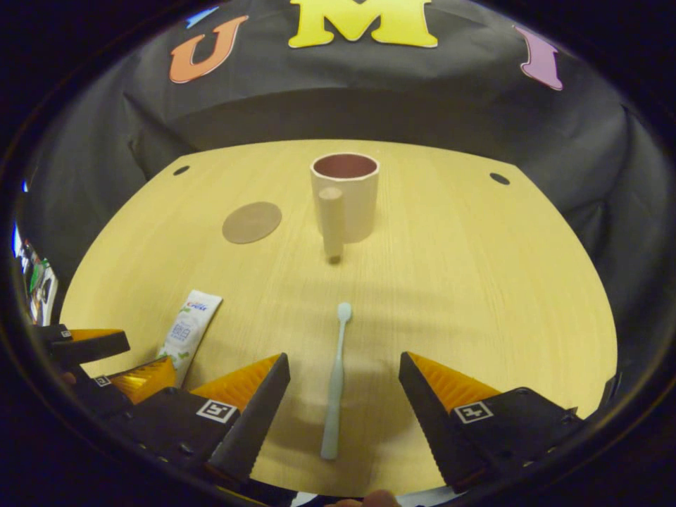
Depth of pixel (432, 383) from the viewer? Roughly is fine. 9 cm
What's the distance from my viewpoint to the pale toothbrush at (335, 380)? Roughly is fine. 17 cm
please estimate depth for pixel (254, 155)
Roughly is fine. 49 cm
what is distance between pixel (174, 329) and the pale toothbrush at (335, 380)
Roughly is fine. 18 cm
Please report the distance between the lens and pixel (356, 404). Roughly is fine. 15 cm
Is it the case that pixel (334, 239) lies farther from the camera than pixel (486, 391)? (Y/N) Y
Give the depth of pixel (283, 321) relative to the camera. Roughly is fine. 21 cm
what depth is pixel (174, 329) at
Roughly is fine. 18 cm
